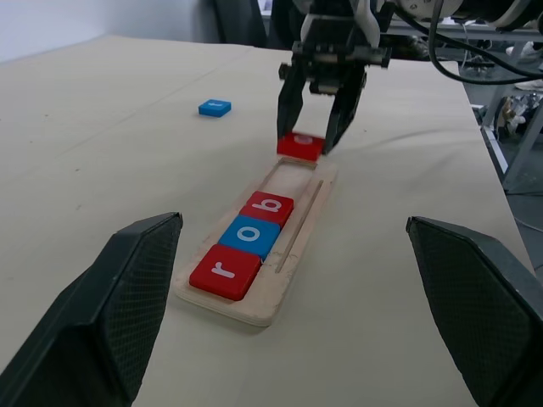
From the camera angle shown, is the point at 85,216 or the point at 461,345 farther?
the point at 85,216

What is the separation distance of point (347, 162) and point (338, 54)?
0.278ft

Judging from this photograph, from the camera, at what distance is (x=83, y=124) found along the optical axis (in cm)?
37.3

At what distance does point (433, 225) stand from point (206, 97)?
0.411 metres

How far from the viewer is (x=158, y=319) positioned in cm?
8.1

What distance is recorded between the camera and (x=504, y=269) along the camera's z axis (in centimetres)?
6.6

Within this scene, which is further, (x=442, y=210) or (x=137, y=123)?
(x=137, y=123)

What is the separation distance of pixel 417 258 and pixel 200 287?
0.360 feet

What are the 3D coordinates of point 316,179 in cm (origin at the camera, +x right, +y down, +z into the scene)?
(3.5, -2.0, 26.3)

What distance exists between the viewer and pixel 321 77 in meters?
0.265

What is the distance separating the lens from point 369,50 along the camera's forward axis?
24.8 cm

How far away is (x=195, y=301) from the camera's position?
0.557 ft

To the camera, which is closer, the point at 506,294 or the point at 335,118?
the point at 506,294

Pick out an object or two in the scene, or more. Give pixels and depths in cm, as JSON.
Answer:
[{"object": "long pale wooden tray", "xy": [299, 228], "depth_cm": 21.5}]

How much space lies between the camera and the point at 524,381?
0.195 feet

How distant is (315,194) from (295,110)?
3.06 inches

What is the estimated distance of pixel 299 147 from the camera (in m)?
0.273

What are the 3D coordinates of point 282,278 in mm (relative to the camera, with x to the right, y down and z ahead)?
(6, 39, 177)
